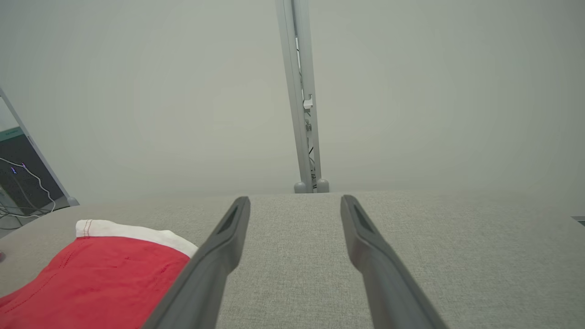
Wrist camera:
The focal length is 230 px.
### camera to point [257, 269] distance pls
0.265 m

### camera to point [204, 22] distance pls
0.550 m

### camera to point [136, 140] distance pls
0.739 m

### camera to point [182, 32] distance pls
0.567 m

